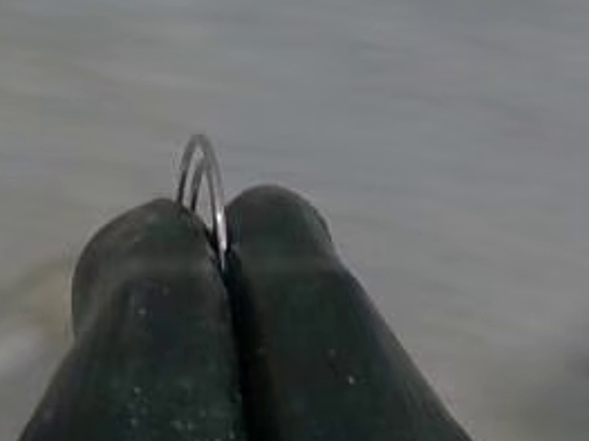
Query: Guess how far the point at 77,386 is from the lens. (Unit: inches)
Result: 2.5 inches
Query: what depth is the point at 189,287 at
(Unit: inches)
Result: 3.0 inches
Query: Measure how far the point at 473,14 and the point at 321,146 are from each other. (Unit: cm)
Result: 2.6 centimetres
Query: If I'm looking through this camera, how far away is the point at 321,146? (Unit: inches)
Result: 5.0 inches
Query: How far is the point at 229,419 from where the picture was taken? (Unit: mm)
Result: 65 millimetres
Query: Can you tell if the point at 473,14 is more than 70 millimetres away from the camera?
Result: yep
